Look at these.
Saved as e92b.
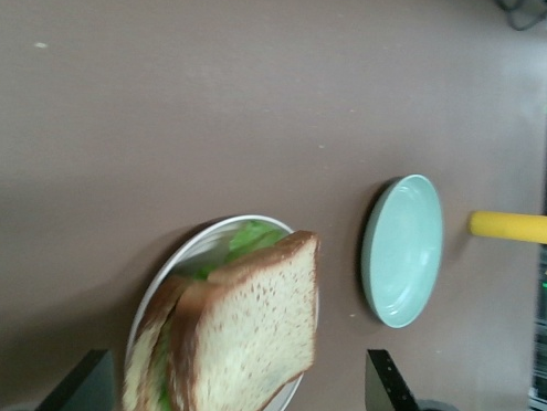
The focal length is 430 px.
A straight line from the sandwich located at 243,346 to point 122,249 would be 4.1 inches long.
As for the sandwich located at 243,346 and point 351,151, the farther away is point 351,151.
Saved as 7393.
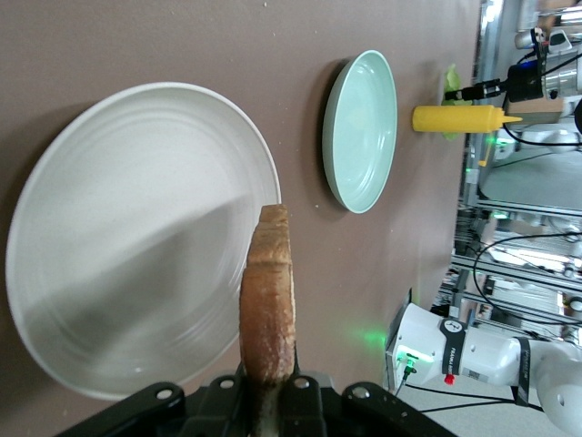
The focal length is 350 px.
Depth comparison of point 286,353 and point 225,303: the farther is point 225,303.
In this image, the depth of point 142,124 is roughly 8.3 inches.
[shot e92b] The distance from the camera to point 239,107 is 14.1 inches.
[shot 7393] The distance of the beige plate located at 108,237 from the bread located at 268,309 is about 5.4 inches.
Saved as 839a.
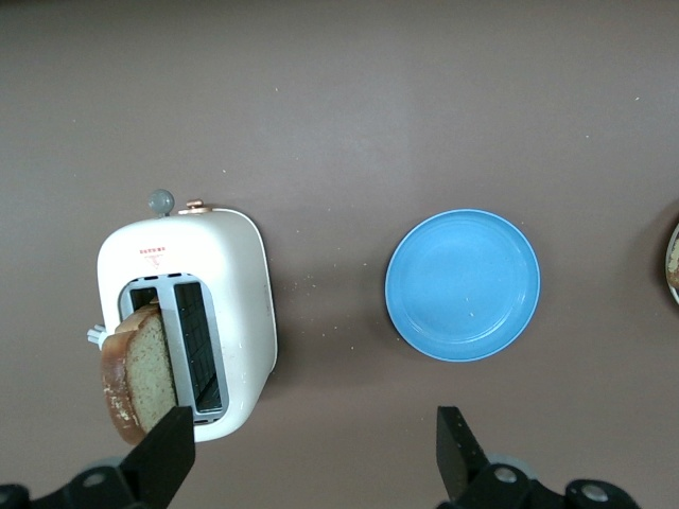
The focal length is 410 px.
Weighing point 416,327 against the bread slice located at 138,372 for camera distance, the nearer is the bread slice located at 138,372.
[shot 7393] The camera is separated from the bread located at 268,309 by 4.6 inches.
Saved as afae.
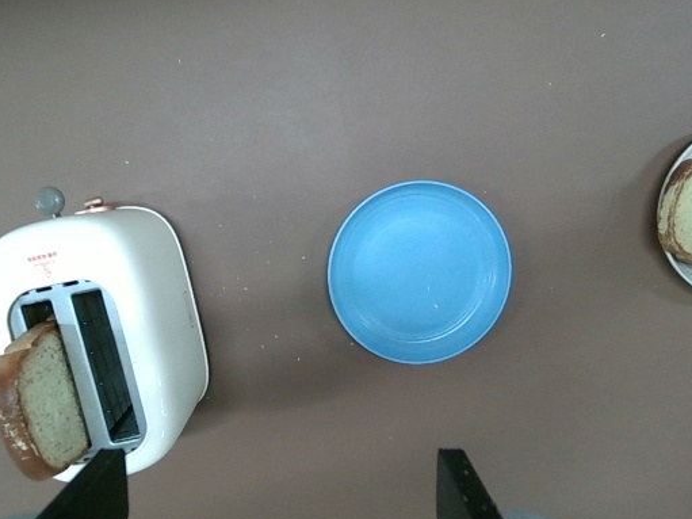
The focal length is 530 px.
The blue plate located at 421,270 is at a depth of 23.1 inches.
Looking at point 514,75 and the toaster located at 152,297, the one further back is point 514,75.
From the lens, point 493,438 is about 24.6 inches away.
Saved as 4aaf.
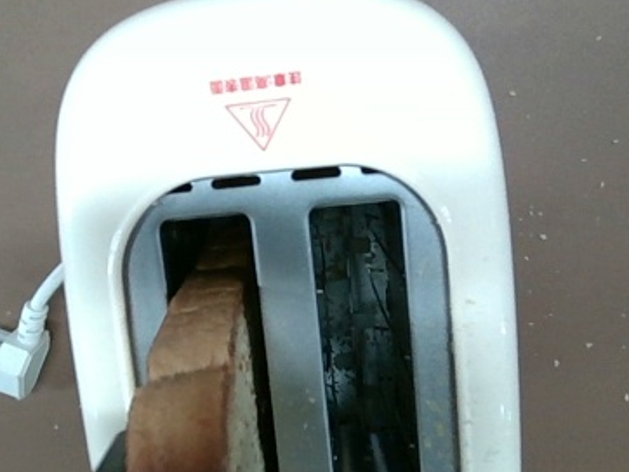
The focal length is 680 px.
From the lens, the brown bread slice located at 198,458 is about 5.1 inches away.
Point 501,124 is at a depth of 13.4 inches.
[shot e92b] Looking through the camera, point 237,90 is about 14.0 inches away.
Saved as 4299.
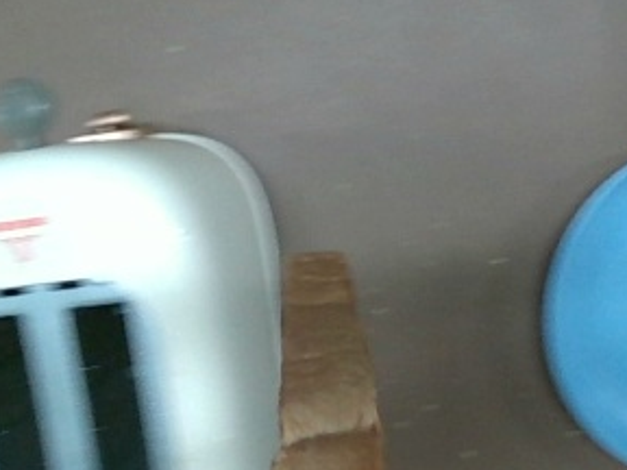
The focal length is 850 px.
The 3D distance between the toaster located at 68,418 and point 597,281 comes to 11.3 inches.
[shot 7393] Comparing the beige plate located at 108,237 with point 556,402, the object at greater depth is point 556,402.
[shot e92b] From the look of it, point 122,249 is 11.5 inches from the camera.
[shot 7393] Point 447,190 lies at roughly 46.2 inches from the camera.
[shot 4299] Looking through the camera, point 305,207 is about 18.9 inches away.
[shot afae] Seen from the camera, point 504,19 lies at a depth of 22.3 inches.
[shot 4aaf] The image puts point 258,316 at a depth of 7.8 inches.
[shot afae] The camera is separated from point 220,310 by 22.8 inches.
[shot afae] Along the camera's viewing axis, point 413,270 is 23.0 inches out.
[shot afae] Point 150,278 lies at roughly 17.2 inches from the camera.
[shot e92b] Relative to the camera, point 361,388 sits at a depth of 21.9 inches.
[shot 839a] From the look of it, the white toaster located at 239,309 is 15.4 inches from the camera.
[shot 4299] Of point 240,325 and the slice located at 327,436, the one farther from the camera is point 240,325.
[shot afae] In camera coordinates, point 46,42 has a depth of 20.8 inches.
